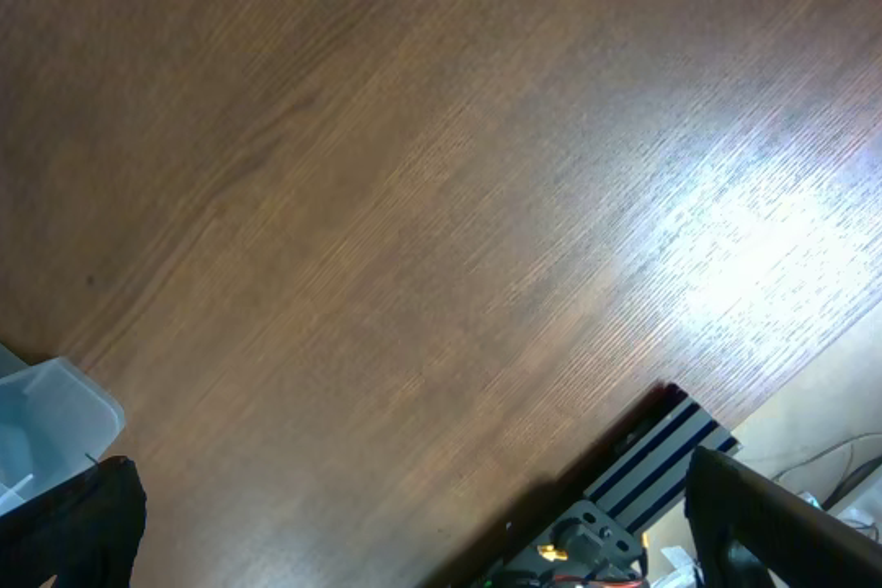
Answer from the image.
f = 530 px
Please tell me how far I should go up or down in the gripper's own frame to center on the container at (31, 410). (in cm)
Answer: 15.3 cm down
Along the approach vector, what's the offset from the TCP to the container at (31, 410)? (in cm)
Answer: 22.1 cm
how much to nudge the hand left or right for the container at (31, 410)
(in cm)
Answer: 25.0 cm left
